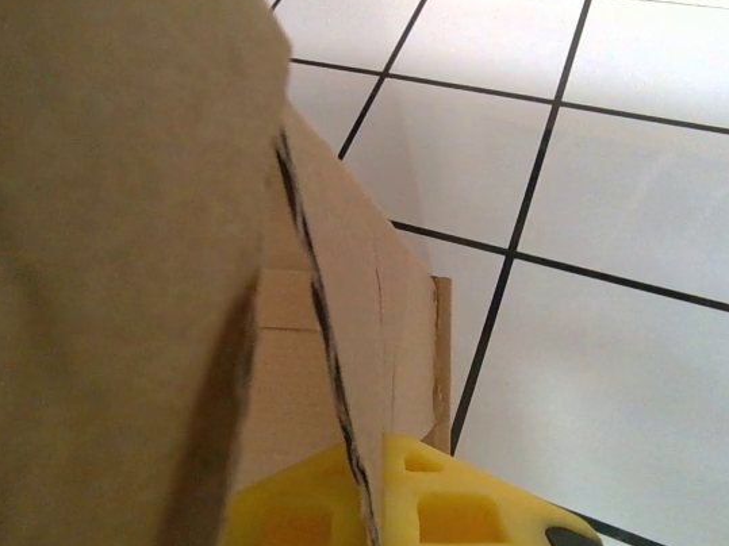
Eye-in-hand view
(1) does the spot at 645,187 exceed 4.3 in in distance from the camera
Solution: yes
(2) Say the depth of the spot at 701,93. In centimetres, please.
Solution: 27.7
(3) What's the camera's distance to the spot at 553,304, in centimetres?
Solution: 22.8
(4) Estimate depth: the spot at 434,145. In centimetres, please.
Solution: 28.3
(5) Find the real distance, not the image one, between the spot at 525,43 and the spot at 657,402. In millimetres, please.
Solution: 215
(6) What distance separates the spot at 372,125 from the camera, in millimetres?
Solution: 296
